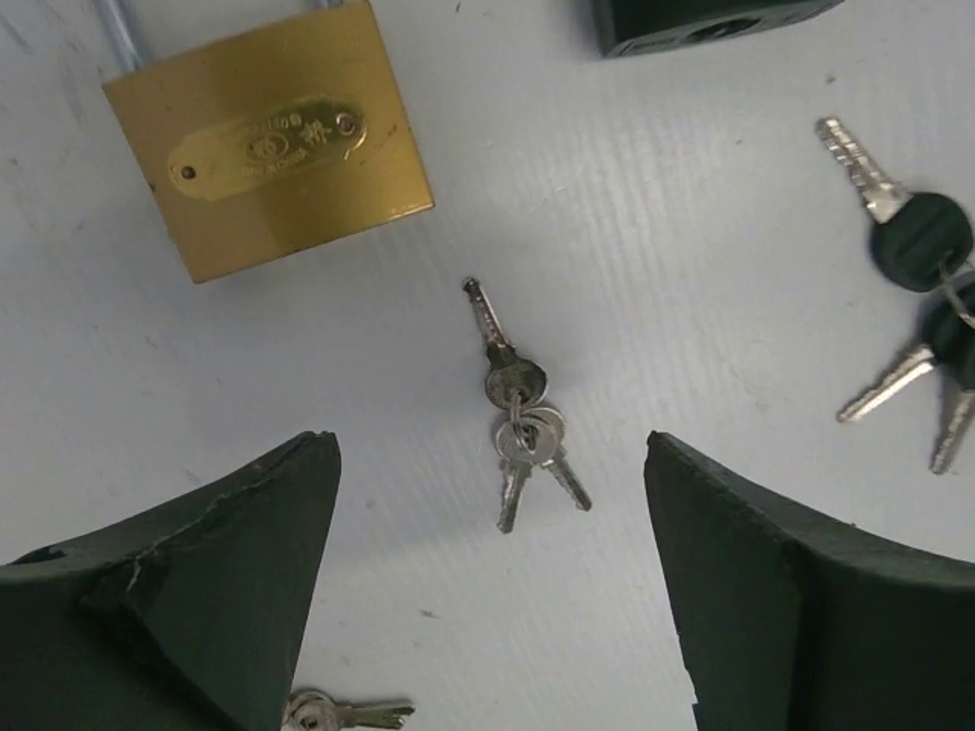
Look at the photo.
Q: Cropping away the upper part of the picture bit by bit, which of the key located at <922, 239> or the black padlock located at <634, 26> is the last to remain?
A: the key
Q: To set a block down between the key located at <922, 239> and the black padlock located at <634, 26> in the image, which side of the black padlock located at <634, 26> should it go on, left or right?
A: right
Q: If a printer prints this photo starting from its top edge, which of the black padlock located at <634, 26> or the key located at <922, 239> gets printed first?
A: the black padlock
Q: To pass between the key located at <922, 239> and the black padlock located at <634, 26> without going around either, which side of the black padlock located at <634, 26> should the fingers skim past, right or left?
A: right
